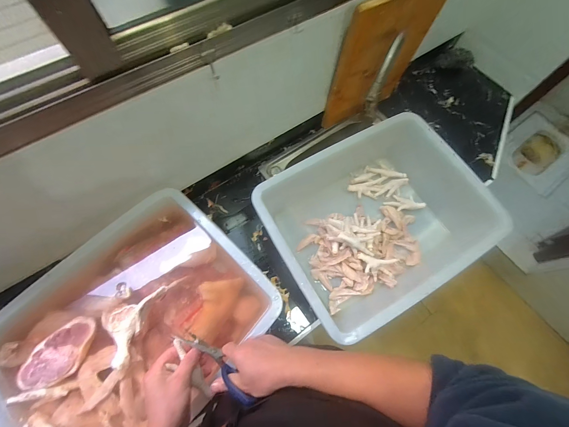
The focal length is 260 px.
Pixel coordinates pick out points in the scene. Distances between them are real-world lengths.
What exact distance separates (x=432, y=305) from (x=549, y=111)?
1450 millimetres

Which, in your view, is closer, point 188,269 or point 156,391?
point 156,391

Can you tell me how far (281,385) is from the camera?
1.180 feet

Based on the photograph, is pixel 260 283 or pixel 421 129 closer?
pixel 260 283

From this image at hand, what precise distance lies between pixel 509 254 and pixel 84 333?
1.775 meters

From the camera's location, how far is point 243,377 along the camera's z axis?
0.384 m

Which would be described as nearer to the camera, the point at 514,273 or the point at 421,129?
the point at 421,129

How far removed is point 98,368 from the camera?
19.40 inches

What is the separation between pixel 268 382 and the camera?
1.196 ft

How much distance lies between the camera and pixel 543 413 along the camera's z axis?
0.205 m

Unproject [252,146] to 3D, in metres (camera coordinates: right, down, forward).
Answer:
(-0.082, -0.173, 0.678)

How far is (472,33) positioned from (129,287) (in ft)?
4.126

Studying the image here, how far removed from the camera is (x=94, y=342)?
51.3 centimetres

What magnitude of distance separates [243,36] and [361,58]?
1.034ft

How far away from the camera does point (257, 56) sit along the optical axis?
0.474 metres

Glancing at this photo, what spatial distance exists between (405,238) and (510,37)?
741 millimetres

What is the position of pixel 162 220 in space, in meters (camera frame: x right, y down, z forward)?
(-0.280, 0.016, 0.604)

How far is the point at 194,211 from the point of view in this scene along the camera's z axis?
0.570 m

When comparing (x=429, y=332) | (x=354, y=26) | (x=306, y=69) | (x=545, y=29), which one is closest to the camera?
(x=354, y=26)

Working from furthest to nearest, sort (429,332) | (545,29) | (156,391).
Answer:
(429,332) > (545,29) > (156,391)

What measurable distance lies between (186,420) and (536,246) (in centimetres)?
171.4

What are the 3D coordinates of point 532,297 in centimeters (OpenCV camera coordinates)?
(121.1, 41.1, 128.6)

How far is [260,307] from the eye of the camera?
62.3 cm
